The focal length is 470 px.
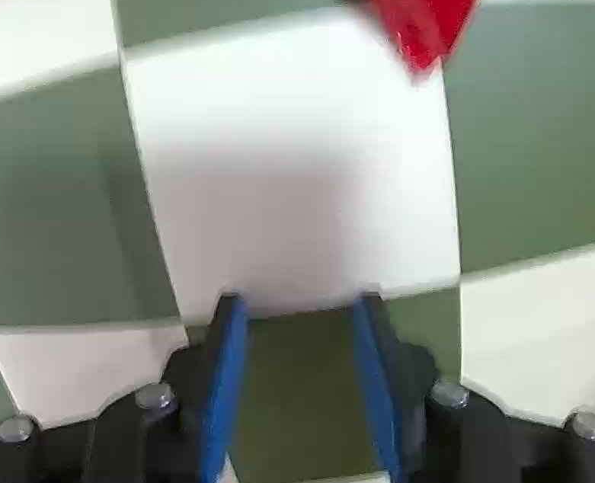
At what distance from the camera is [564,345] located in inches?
5.63

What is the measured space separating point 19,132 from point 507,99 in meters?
0.139

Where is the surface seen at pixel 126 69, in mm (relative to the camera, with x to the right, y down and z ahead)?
(-45, -44, 110)

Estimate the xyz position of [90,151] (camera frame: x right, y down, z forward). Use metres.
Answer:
(-0.057, -0.024, 0.118)

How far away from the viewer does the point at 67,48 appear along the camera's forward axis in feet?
0.353

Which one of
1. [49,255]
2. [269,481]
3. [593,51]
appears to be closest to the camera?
[593,51]

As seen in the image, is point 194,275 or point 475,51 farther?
point 194,275

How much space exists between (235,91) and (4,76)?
0.070 m

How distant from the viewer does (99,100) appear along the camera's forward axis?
0.371 feet

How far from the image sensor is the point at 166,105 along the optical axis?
4.49 inches

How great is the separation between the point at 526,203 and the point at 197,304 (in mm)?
100

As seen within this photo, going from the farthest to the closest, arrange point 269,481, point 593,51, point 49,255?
1. point 269,481
2. point 49,255
3. point 593,51

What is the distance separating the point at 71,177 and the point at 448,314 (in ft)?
0.386

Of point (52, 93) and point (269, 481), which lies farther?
point (269, 481)

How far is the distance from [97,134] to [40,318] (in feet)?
0.219

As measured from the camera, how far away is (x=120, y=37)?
10.7 cm

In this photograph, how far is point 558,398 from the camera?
15.2cm

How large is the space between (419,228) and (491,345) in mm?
50

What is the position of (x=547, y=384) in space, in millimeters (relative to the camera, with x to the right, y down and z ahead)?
(91, 55, 149)

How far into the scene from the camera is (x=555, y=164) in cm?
12.0

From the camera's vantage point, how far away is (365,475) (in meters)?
0.160

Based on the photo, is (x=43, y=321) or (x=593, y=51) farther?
(x=43, y=321)

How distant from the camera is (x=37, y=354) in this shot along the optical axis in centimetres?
14.3
